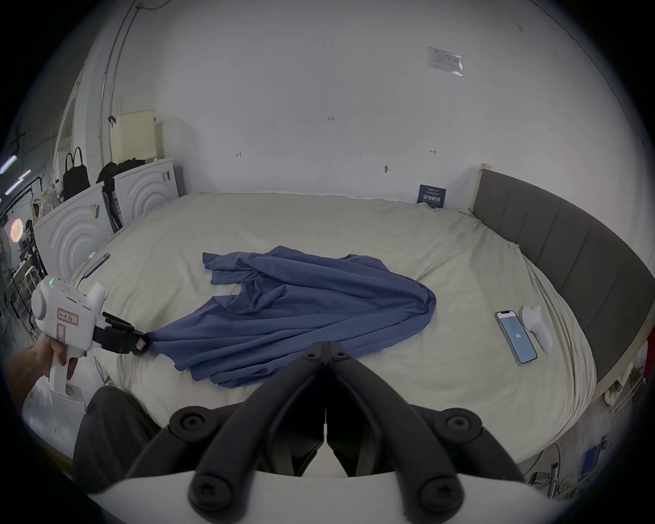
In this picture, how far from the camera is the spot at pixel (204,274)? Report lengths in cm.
43.0
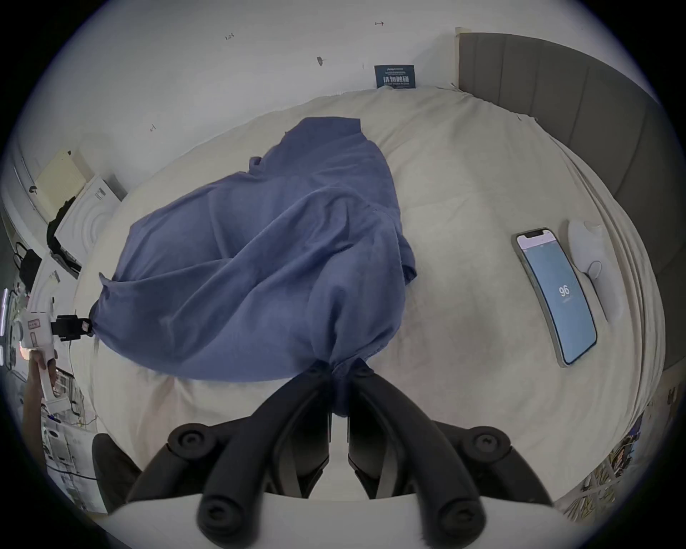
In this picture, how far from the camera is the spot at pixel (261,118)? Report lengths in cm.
59.5
